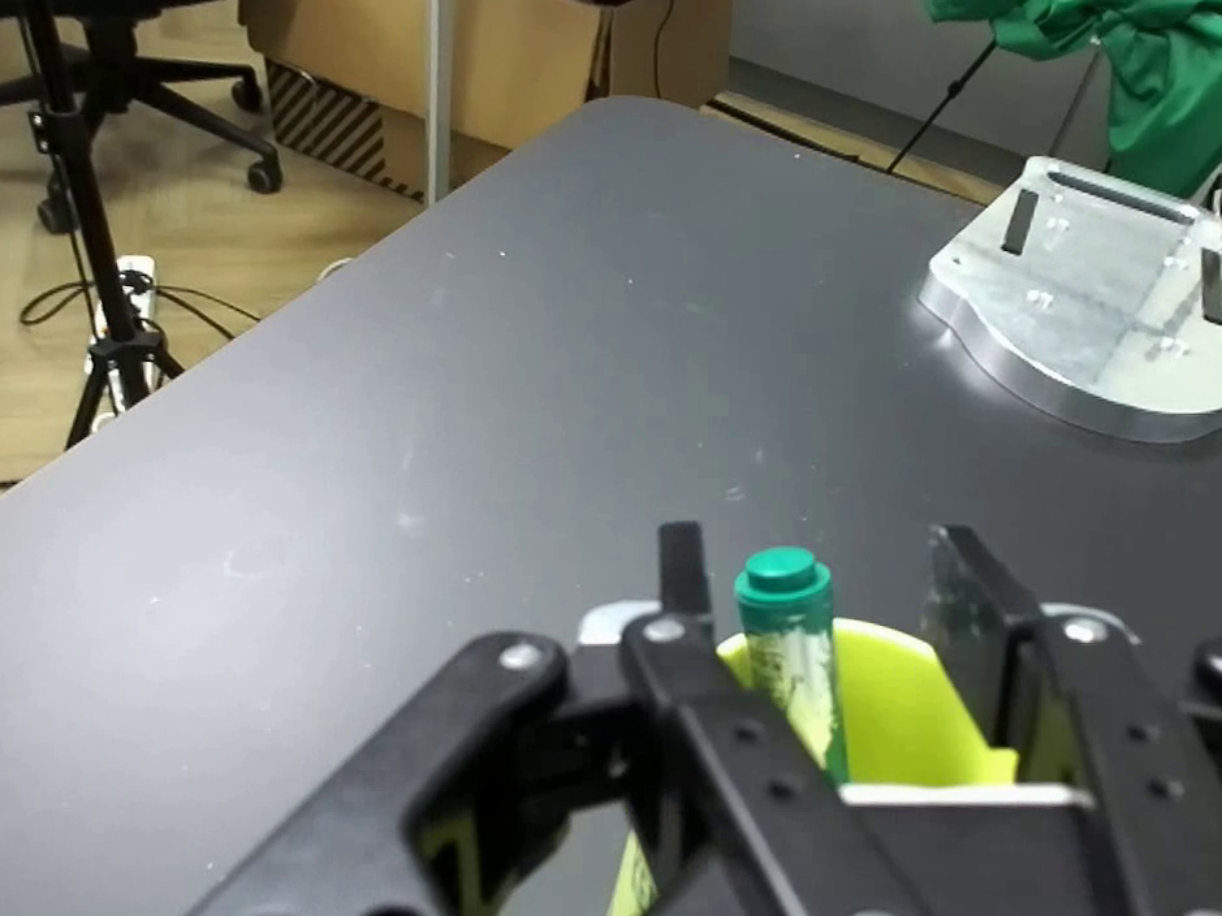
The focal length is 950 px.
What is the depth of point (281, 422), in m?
0.371
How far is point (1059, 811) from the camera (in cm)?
9.5
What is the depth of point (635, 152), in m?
0.598
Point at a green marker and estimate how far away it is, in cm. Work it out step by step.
Location: (793, 639)
Endpoints: (751, 669), (834, 662)
Size in the image = sqrt((834 - 751)^2 + (669 - 662)^2) = 83 px
True size ≈ 1.5 cm
Depth = focal length * true size / size in the image = 950 * 1.5 / 83 = 17.2 cm
